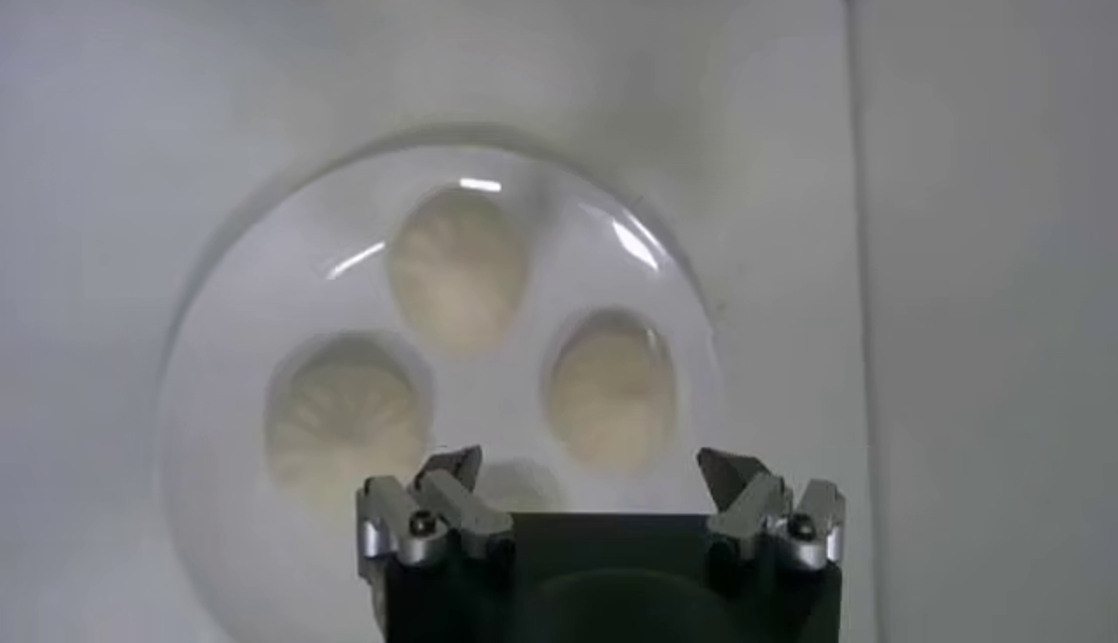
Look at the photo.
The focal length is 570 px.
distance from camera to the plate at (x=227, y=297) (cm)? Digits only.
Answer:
29.4
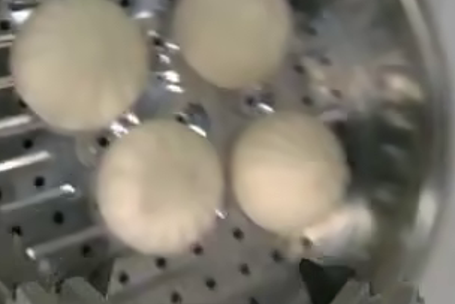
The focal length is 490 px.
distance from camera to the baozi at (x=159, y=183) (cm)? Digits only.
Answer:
26.1
